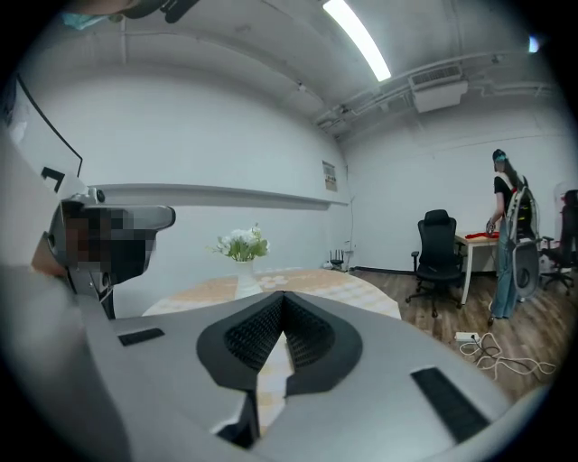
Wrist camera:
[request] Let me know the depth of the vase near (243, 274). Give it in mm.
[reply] Approx. 398 millimetres.
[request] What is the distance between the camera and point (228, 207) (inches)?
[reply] Approx. 52.0 inches.
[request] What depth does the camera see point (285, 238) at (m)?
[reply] Approx. 1.762 metres.
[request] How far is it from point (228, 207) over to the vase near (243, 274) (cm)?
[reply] Approx. 109.1 centimetres.
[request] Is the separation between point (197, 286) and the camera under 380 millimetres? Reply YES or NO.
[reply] NO.
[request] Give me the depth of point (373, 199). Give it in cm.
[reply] Approx. 237.4 centimetres.
